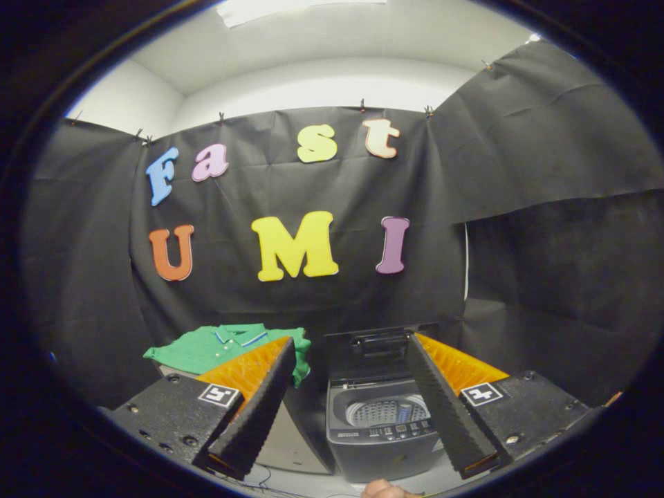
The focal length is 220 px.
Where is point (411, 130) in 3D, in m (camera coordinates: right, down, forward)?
(0.403, -0.733, 0.973)

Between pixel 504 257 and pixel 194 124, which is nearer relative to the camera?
pixel 504 257

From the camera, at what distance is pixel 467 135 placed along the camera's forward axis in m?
0.669

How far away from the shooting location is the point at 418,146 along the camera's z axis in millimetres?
968

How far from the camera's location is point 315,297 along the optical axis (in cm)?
102.5

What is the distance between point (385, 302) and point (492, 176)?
0.808 meters

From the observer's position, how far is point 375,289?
3.391 ft

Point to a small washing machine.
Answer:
(382, 431)

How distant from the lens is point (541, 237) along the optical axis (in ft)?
1.706

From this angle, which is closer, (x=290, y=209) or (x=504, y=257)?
(x=504, y=257)

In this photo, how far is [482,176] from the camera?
0.644 metres

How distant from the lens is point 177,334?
98.3 centimetres

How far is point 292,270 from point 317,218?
29.1 cm

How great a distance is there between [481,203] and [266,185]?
0.909 meters

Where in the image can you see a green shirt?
[216,345]

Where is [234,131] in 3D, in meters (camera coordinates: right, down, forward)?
(-0.541, -0.709, 0.939)

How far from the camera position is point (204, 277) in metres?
0.987

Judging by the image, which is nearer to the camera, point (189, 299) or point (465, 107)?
point (465, 107)

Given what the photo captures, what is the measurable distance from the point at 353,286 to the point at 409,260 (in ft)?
1.016
